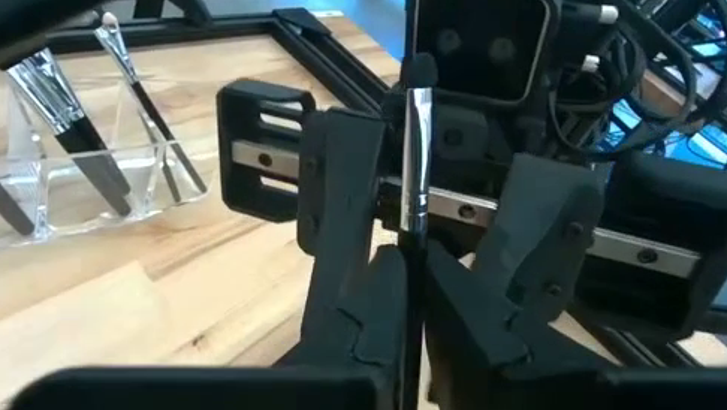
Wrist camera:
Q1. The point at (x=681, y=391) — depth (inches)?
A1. It's 1.4 inches away.

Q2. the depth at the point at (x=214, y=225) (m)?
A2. About 0.391 meters.

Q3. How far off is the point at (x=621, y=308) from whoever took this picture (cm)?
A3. It's about 17.2 centimeters away.

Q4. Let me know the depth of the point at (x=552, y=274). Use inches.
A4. About 5.9 inches.

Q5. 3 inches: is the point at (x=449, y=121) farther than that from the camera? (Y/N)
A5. Y

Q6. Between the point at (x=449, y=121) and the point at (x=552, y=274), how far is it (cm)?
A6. 6.0 centimeters or so.

